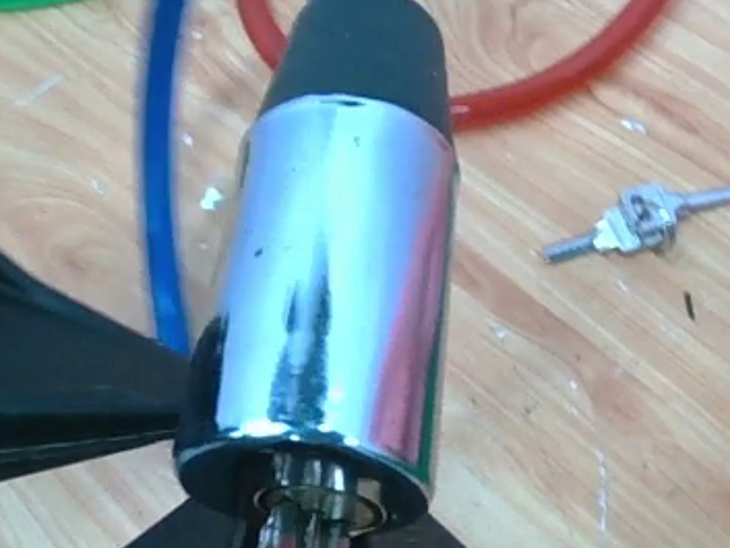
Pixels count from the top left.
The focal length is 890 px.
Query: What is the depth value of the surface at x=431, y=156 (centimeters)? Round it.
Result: Roughly 9 centimeters
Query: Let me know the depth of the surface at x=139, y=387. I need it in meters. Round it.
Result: Roughly 0.12 meters
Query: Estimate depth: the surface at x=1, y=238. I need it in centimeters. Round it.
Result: Roughly 34 centimeters
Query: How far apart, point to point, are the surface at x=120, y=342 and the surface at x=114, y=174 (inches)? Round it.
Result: Roughly 9 inches
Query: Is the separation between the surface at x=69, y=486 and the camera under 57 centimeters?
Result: Yes
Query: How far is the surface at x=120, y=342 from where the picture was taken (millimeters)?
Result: Roughly 122 millimeters
